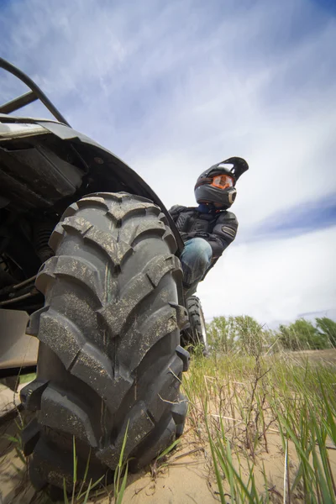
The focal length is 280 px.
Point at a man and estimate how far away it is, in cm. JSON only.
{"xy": [207, 221], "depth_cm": 173.9}
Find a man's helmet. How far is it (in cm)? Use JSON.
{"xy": [220, 182], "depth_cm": 176.8}
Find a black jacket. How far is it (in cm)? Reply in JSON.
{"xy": [206, 226], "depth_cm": 171.3}
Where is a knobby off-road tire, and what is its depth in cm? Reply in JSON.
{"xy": [107, 342], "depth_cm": 58.7}
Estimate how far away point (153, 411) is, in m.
0.586
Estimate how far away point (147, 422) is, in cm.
58.0
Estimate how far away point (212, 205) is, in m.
1.745
